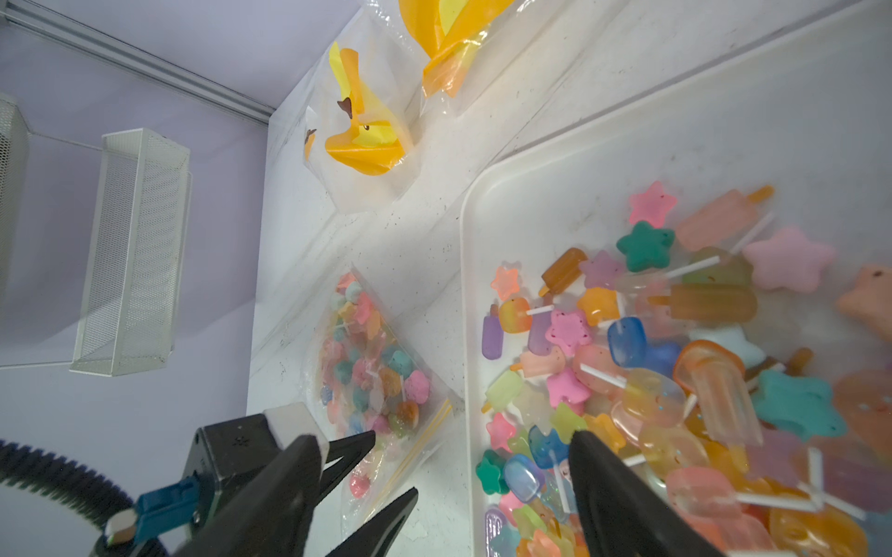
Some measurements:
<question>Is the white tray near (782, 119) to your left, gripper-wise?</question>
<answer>Nope</answer>
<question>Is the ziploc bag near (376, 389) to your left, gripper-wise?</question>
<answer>Yep</answer>
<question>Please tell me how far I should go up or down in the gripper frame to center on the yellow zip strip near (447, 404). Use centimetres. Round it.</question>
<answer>It's 11 cm down in the gripper's frame.</answer>
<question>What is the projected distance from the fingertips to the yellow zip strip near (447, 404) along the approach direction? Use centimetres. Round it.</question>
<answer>11 cm.</answer>
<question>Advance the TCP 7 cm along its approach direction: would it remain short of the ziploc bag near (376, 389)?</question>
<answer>Yep</answer>
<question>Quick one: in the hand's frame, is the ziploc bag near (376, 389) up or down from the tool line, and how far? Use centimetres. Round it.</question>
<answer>The gripper should go 13 cm down.</answer>
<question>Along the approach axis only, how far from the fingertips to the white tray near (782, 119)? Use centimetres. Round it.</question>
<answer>8 cm more.</answer>
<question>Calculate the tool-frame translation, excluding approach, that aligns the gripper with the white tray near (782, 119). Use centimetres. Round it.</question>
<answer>Shift 14 cm right and 8 cm up.</answer>
